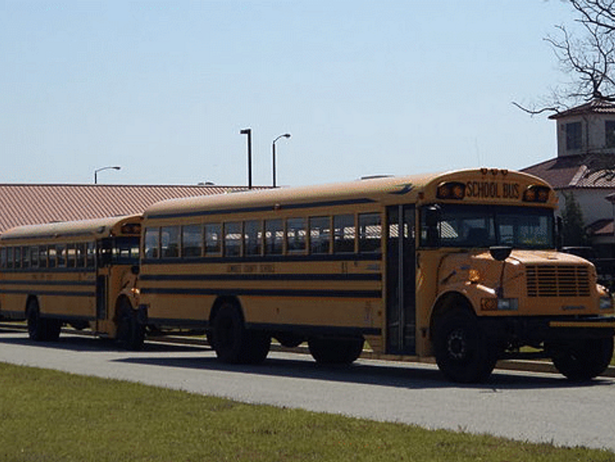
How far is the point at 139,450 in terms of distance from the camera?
39.0ft

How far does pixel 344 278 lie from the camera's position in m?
21.1

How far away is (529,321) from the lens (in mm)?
18740

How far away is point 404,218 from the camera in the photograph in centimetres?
2006

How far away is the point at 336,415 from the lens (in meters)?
14.3

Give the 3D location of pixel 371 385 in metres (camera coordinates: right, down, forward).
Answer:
(0.84, 2.03, 19.22)

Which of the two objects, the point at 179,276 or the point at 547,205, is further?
the point at 179,276

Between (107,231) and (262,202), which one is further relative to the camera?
(107,231)

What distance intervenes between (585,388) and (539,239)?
276 centimetres

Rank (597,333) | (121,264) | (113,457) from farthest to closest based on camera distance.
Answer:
(121,264), (597,333), (113,457)

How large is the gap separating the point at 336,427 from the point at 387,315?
703 cm

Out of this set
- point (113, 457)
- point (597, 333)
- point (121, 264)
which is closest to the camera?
point (113, 457)

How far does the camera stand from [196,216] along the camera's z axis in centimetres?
2534

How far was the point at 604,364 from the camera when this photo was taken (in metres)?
19.5

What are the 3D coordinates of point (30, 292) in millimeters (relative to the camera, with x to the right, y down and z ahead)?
(-6515, 1439, 34429)

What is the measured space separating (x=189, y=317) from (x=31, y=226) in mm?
12012

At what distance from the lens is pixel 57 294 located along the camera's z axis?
32.7 metres

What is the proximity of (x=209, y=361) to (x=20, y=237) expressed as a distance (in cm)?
1183

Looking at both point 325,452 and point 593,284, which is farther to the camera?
point 593,284

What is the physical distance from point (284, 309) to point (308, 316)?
0.67m

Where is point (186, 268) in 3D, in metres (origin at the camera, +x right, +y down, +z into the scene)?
(-2.12, 0.65, 25.51)

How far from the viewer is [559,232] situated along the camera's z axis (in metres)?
20.8

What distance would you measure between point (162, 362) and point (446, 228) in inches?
276
